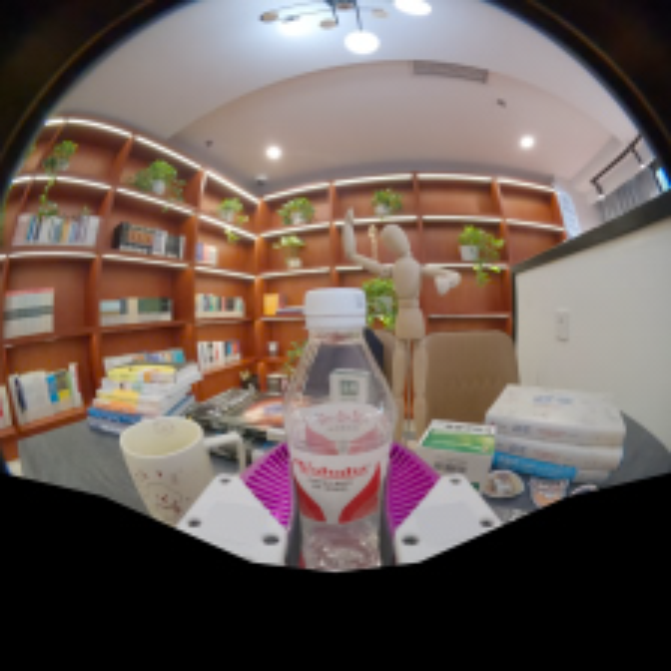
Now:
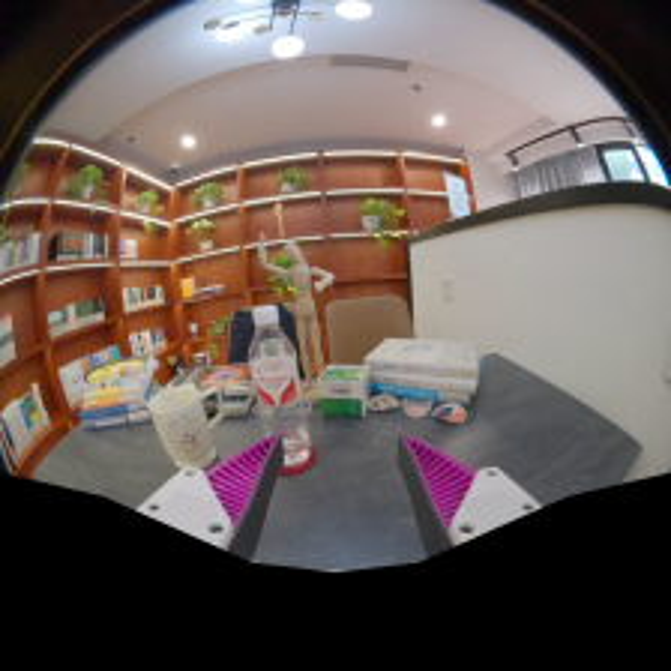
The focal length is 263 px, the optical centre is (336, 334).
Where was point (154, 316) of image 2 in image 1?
[230, 327]
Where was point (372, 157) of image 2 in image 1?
[468, 182]
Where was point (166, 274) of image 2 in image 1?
[249, 287]
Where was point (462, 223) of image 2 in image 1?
[580, 242]
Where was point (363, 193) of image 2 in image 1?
[461, 220]
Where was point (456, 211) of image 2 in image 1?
[570, 230]
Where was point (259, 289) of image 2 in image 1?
hidden
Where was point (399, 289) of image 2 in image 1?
[496, 329]
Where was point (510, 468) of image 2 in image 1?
out of view
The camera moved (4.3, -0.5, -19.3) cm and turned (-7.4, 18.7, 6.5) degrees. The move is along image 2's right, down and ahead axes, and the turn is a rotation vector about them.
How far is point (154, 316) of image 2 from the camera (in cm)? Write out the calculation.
Same point in image 1: (230, 327)
Lens distortion: too large to triangulate
Depth ~ 213.0 cm
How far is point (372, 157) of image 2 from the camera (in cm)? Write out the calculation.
Same point in image 1: (468, 182)
Lens distortion: too large to triangulate
Depth ~ 218.0 cm
